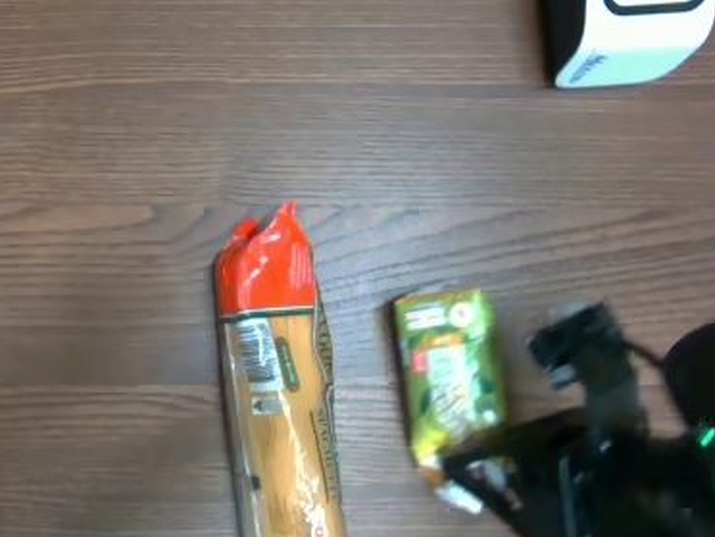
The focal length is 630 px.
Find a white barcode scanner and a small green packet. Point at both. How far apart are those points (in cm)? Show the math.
White barcode scanner: pixel (631, 2), depth ~ 39.5 cm
Small green packet: pixel (443, 318), depth ~ 39.0 cm
Difference across the image ~ 23.6 cm
Depth difference = 39.5 - 39.0 = 0.5 cm
Distance = sqrt(difference across the image**2 + depth difference**2) = sqrt(23.6**2 + 0.5**2) = 23.6 cm
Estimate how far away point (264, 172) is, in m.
0.439
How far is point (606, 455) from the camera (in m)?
0.315
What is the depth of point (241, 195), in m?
0.436
